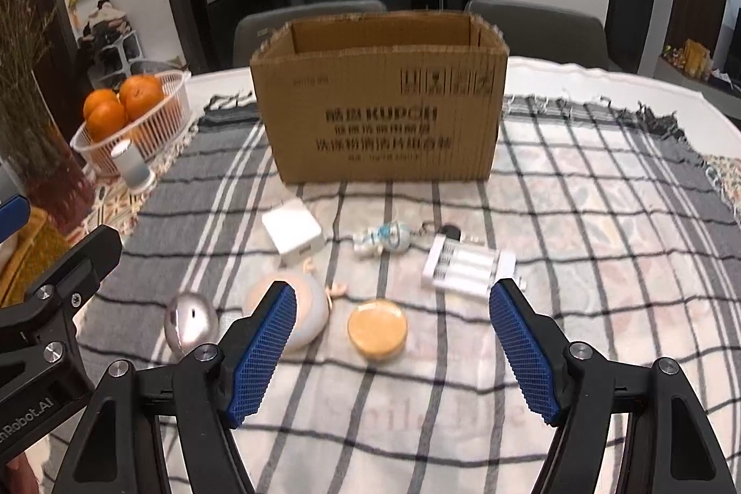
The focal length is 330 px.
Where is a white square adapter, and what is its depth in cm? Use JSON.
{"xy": [293, 230], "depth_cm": 29.4}
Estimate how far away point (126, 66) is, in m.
1.260
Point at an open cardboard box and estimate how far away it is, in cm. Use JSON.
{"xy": [382, 114], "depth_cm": 29.6}
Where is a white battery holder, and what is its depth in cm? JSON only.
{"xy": [468, 264], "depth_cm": 27.6}
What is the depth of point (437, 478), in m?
0.161
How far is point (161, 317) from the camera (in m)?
0.248
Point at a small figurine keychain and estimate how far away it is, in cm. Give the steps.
Location: (390, 238)
Opposite edges: (353, 243), (459, 228)
Apparent span = √((459 − 353)² + (243 − 228)²) = 107 px
Physical span ≈ 10.0 cm
Distance from the camera = focal length × physical span / apparent span = 330 × 10.0 / 107 = 30.8 cm
